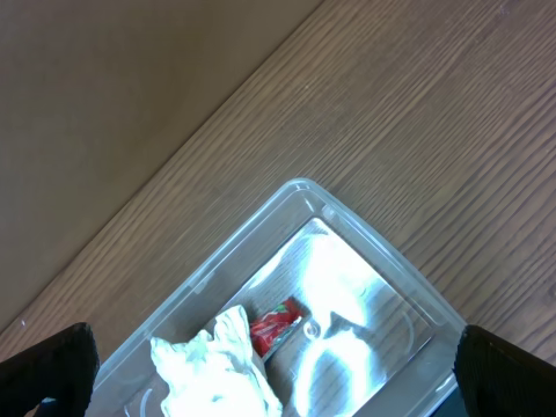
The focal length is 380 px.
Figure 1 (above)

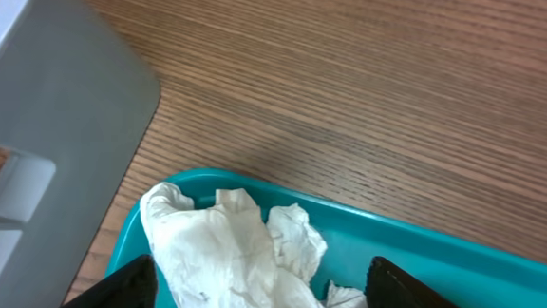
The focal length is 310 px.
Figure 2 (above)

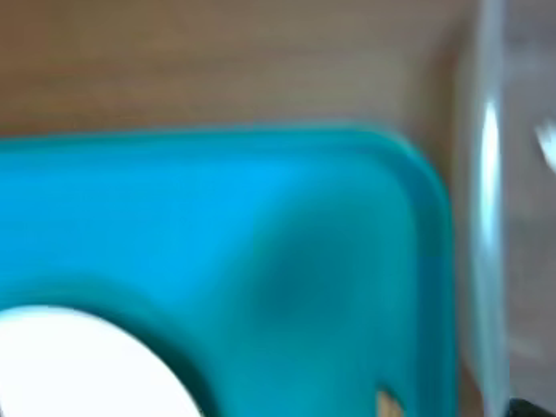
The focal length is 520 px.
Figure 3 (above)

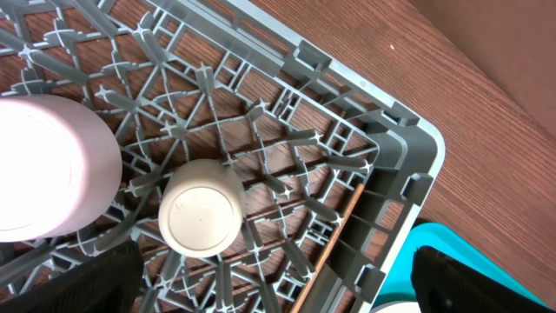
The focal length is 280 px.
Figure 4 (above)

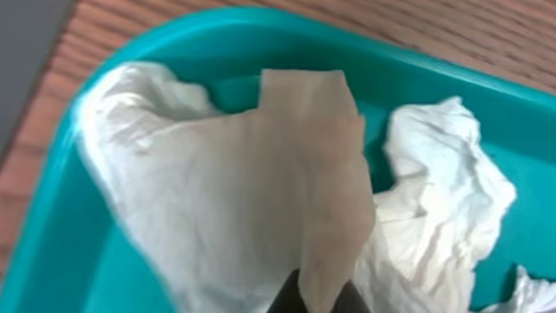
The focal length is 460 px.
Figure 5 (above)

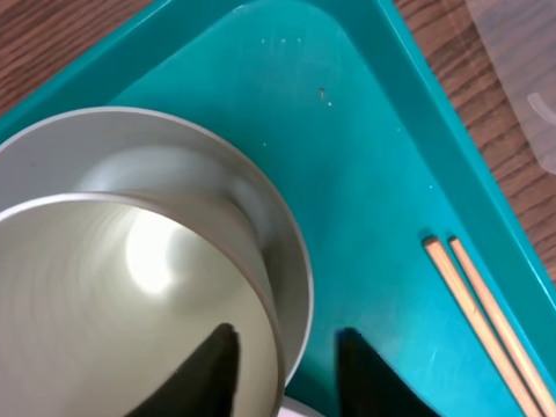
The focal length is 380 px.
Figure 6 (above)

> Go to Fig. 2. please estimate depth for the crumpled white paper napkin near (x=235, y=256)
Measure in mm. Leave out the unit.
131
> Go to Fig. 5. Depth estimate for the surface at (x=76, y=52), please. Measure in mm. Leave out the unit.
135
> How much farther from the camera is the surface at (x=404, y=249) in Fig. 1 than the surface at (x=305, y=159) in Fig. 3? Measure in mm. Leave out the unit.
85
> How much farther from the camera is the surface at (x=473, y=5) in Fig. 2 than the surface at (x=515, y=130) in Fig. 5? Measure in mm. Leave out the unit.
107
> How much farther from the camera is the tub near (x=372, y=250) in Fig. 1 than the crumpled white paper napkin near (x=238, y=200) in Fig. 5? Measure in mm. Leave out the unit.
247
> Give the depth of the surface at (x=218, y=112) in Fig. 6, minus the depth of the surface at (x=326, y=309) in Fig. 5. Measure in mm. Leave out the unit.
79
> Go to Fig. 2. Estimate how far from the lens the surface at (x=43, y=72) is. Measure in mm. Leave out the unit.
115
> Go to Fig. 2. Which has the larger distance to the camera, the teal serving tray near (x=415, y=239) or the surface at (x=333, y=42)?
surface at (x=333, y=42)
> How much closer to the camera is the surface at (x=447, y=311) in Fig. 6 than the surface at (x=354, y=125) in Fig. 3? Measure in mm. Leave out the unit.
104
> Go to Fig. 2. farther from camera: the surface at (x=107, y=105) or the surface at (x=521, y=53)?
surface at (x=521, y=53)
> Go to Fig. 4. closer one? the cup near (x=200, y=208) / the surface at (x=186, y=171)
cup near (x=200, y=208)
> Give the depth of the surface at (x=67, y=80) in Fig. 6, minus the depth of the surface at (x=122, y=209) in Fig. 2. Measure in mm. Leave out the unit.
-43
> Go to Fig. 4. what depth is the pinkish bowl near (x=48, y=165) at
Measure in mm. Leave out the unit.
190
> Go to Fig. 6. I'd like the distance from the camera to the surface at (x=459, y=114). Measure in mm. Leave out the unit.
156
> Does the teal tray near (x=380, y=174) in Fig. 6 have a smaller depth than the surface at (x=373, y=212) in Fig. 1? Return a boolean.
True
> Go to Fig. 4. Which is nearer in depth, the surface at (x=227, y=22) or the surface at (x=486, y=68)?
surface at (x=227, y=22)
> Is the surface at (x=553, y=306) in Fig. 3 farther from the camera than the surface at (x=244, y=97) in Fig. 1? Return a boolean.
False
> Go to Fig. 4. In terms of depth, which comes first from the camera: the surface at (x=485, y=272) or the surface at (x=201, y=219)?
surface at (x=201, y=219)
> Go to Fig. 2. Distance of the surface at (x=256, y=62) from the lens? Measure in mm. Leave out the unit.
208
